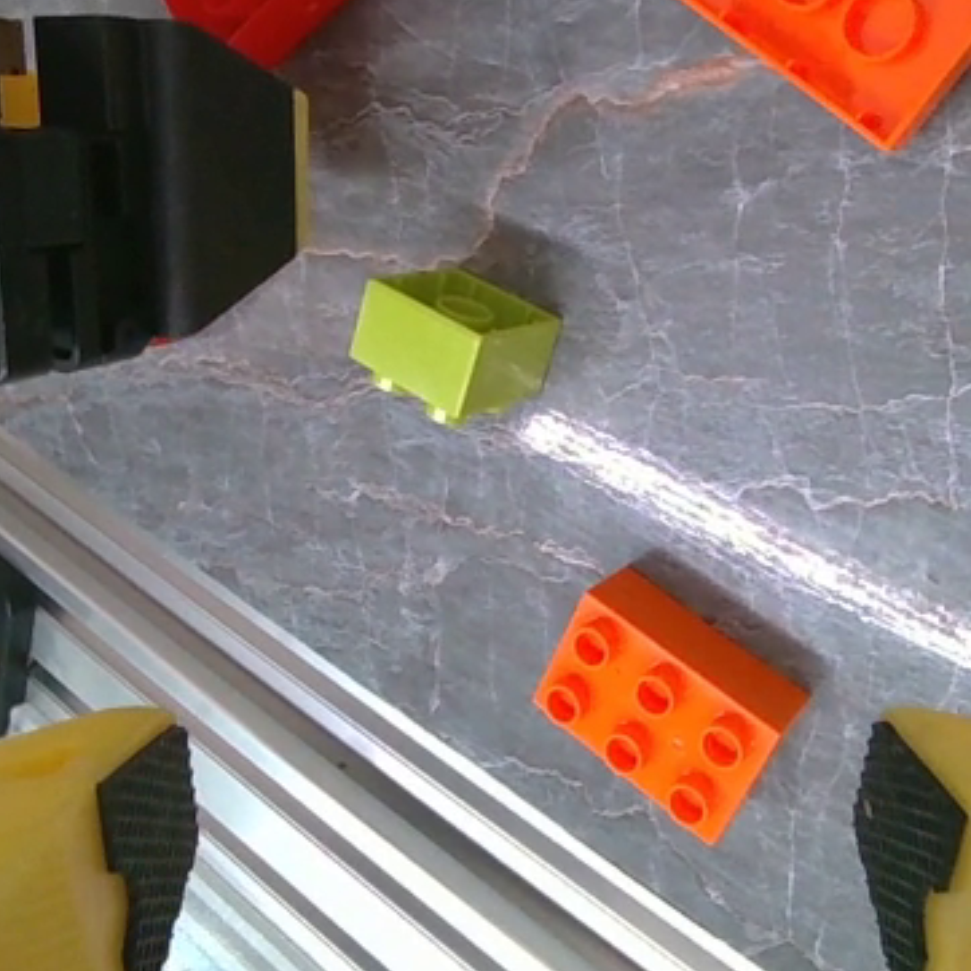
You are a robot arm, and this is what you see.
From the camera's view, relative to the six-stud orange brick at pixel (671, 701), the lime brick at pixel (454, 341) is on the left.
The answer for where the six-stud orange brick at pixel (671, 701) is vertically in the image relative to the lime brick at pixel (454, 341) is down.
